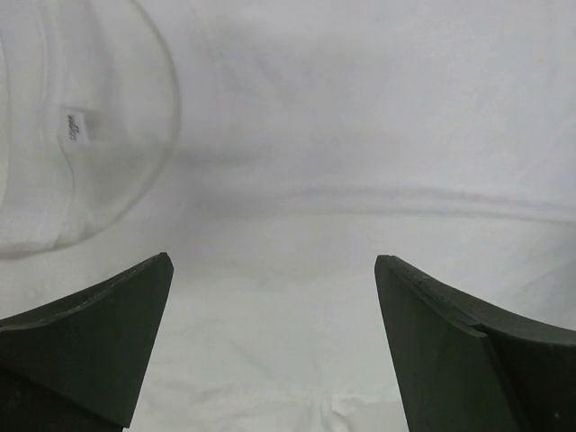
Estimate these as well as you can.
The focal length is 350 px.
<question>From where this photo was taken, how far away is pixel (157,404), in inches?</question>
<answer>It's 10 inches away.</answer>
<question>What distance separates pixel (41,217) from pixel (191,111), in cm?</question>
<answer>~9 centimetres</answer>
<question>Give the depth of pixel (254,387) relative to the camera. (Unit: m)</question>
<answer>Estimated at 0.27 metres.</answer>
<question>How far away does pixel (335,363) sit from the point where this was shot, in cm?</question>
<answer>Around 29 centimetres.</answer>
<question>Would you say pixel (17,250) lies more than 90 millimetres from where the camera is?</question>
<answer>Yes.</answer>
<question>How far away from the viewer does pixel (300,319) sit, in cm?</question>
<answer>The depth is 26 centimetres.</answer>
